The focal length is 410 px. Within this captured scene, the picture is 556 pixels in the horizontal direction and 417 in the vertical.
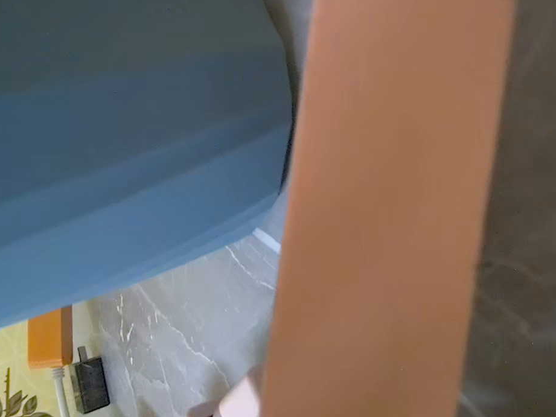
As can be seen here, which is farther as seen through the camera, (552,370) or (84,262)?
(84,262)

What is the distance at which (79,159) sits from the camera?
0.100 meters

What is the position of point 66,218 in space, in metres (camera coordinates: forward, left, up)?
(0.103, 0.054, -0.003)

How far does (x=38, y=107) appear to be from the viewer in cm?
9.1

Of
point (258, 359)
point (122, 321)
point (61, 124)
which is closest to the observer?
point (61, 124)

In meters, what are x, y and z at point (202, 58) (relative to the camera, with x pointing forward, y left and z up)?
(0.122, 0.022, 0.040)

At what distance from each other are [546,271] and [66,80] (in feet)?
0.390

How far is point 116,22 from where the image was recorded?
4.08 inches

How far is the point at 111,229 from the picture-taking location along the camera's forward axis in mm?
116

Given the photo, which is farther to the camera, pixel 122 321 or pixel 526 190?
pixel 122 321

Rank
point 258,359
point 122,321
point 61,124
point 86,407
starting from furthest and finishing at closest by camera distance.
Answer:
point 86,407, point 122,321, point 258,359, point 61,124

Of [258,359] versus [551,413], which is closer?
[551,413]

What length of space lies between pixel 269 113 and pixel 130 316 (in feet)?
0.855

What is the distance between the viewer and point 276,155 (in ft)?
0.507

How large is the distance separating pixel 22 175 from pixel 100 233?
2.7cm

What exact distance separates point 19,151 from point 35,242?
23 mm

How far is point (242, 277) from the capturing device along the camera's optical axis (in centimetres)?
19.8

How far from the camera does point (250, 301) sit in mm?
194

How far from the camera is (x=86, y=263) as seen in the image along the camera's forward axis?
11.9cm

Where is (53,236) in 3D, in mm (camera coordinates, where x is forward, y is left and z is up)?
(104, 58, -7)

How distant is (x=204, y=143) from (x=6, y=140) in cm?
5.3

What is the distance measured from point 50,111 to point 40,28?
0.053ft

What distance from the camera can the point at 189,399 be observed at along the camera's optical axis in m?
0.261
